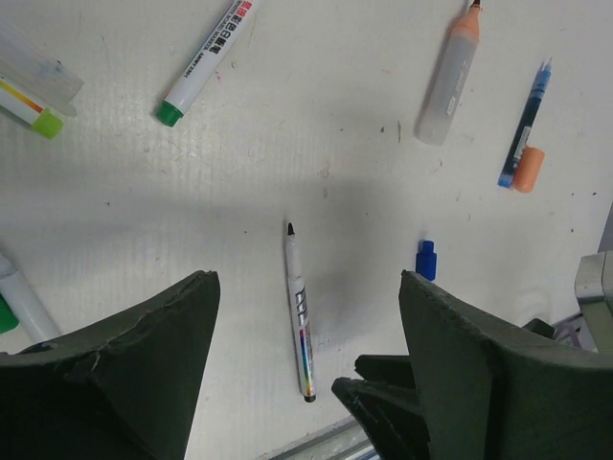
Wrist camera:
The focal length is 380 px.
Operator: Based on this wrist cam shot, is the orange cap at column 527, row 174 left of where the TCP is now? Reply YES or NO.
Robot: NO
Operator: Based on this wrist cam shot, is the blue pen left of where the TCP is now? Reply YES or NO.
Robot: NO
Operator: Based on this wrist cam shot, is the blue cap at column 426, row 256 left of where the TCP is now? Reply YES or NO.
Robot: NO
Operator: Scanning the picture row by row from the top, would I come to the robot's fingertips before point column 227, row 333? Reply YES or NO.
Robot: YES
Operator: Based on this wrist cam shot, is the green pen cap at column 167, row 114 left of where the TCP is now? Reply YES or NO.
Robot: YES
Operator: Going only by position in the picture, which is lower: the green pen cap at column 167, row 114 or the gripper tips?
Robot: the gripper tips
